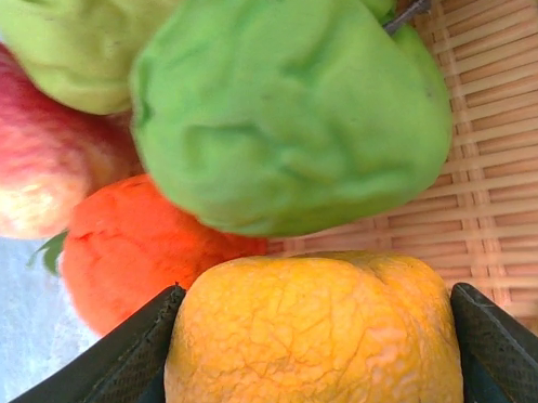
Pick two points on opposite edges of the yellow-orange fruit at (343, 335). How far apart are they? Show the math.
Actual size: about 5.5 cm
Opposite edges: (173, 335), (455, 335)
Size in pixels = 455 - 173 = 282 px
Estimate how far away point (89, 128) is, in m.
0.143
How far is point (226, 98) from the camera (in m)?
0.078
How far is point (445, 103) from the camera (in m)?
0.097
